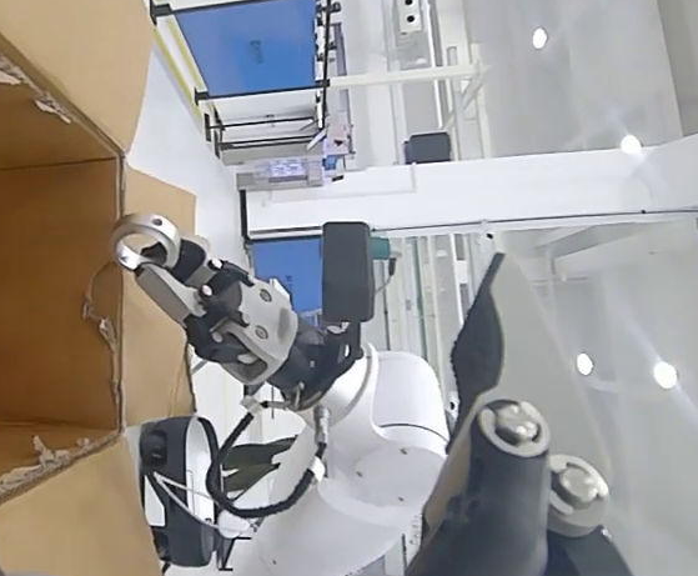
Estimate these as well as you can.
Depth to the spot at pixel column 336, row 349, please. Use metres. Answer: 0.43 metres
Would the spot at pixel column 537, row 18 be more than 10 metres from the camera in this shot? True or false? Answer: false
Which is farther out, the spot at pixel column 587, row 78 or the spot at pixel column 408, row 316? Answer: the spot at pixel column 408, row 316
